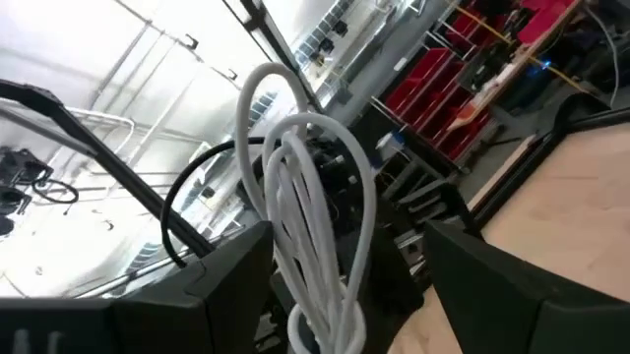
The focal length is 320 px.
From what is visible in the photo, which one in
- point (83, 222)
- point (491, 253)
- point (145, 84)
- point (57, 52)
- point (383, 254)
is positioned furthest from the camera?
point (83, 222)

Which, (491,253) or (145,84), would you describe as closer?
(491,253)

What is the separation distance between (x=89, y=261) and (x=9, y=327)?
473.6cm

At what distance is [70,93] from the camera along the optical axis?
96.78 inches

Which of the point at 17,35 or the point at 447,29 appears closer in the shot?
the point at 17,35

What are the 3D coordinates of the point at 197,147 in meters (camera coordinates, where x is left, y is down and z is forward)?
(1.543, -0.414, 4.079)

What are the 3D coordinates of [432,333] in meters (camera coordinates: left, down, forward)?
(-0.203, 0.272, 0.553)

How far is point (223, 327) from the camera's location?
6.3cm

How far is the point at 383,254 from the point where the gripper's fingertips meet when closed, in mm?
78

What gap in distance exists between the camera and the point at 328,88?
509.5cm

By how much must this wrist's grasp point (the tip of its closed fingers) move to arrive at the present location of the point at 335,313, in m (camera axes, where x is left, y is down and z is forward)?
(0.004, 0.028, 0.002)

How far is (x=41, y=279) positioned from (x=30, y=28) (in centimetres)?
270.4

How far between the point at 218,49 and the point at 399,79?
2584 mm

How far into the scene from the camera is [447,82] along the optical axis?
418.9 cm

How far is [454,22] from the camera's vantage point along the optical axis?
414.9 centimetres

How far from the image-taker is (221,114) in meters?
4.015

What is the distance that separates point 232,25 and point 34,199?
2351 millimetres

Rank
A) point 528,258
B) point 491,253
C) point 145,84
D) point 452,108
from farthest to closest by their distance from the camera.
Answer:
point 452,108
point 145,84
point 528,258
point 491,253

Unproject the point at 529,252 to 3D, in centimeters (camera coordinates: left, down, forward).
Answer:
(-33.0, 11.4, 48.9)

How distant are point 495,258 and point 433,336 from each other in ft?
1.832

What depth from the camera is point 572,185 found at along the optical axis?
519 mm

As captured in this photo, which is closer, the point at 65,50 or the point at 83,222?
the point at 65,50

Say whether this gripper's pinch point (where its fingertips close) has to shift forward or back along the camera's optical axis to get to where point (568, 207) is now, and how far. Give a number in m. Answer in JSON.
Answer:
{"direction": "forward", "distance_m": 0.375}

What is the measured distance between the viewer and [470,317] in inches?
3.08

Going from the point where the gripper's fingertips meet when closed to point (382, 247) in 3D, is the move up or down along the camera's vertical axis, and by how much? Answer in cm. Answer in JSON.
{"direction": "down", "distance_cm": 2.0}

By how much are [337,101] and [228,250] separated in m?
5.237

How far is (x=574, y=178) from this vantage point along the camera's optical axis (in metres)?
0.527
